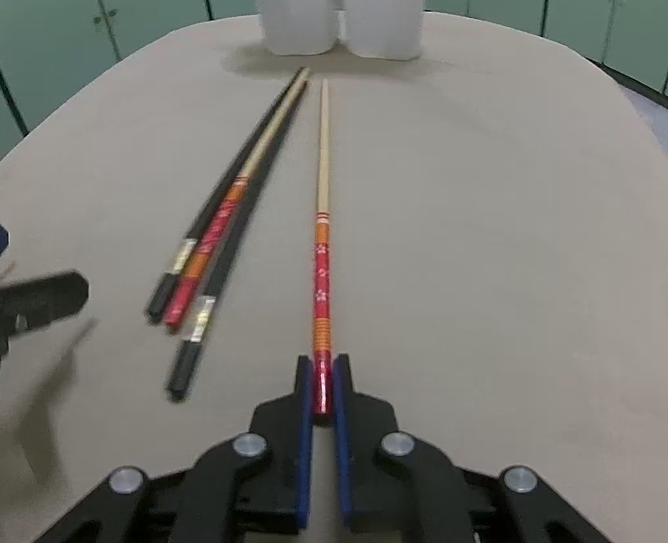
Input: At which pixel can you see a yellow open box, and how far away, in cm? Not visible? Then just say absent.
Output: absent
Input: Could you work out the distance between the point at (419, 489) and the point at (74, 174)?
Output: ~27.6cm
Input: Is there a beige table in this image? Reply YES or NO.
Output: YES
